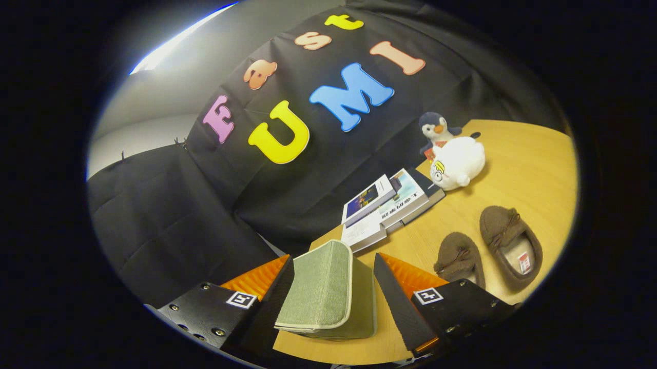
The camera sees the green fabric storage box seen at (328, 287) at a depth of 0.26 m.
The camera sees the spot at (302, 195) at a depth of 0.94 m.
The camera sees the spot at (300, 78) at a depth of 0.68 m.
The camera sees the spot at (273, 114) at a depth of 0.78 m.
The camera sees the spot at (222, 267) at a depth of 0.70 m.
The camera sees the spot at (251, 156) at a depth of 0.90 m.
